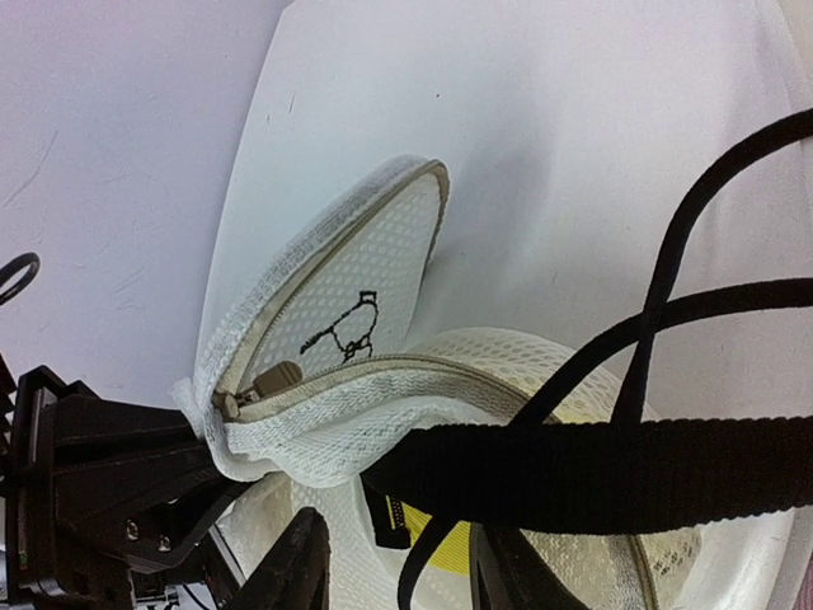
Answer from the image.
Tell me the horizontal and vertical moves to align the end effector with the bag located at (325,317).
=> Left by 1.0 inches / up by 0.8 inches
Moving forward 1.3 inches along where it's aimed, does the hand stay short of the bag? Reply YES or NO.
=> YES
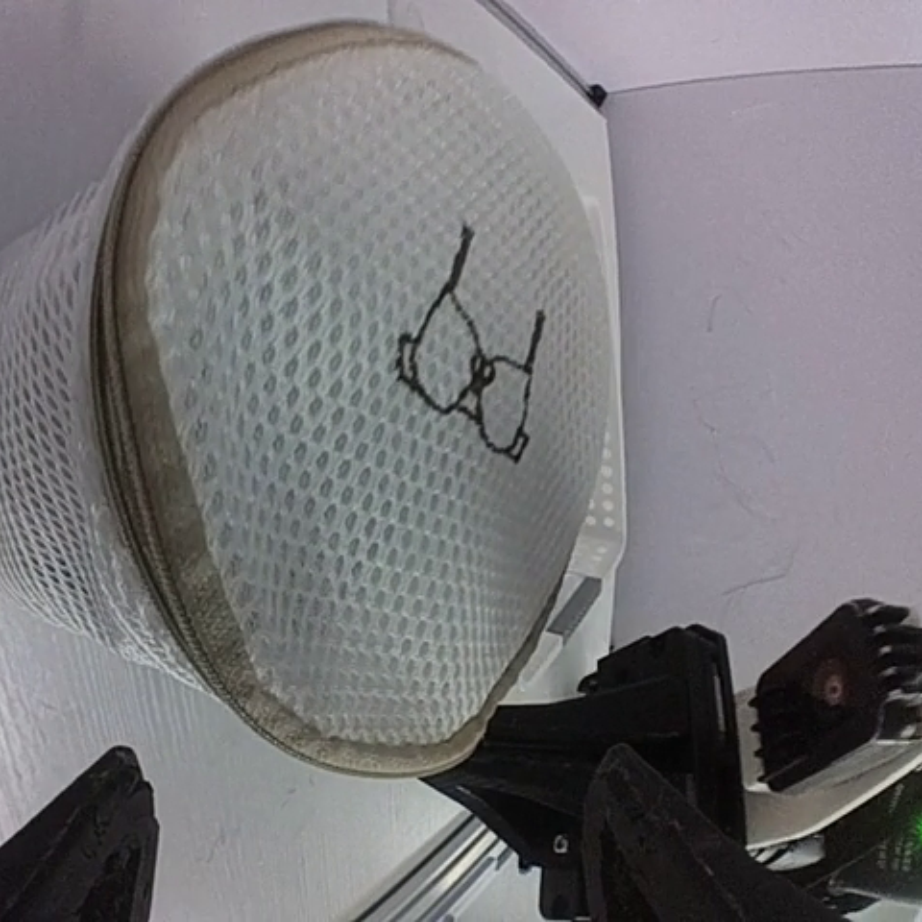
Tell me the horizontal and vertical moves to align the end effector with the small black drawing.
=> Right by 0.6 inches / up by 1.7 inches
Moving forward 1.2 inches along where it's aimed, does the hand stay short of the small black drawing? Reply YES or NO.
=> YES
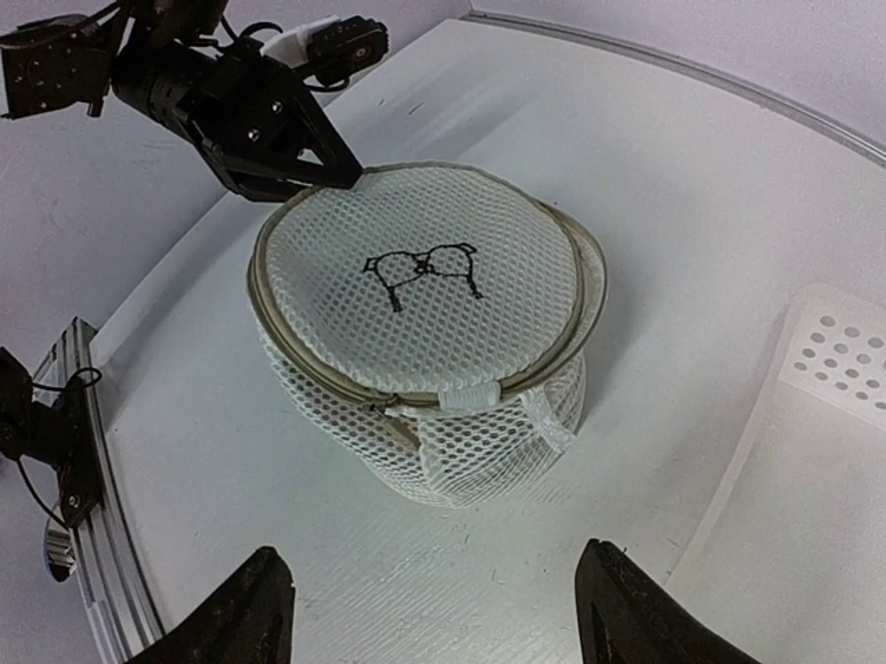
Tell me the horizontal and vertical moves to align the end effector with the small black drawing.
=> Left by 0.7 inches / up by 0.7 inches
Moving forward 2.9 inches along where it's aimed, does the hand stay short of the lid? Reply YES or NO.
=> YES
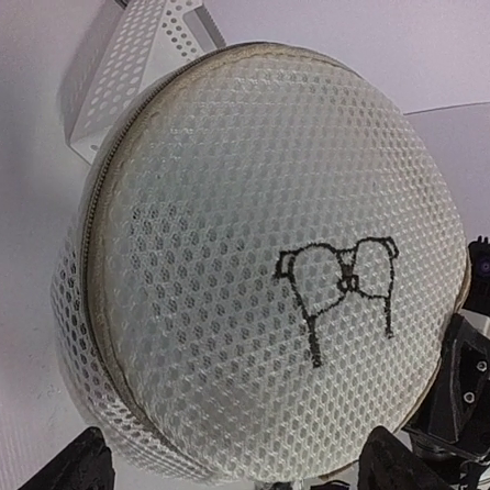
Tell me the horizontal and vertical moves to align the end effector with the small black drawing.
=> Right by 1.4 inches / up by 1.3 inches
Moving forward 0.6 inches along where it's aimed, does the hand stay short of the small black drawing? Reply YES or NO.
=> YES
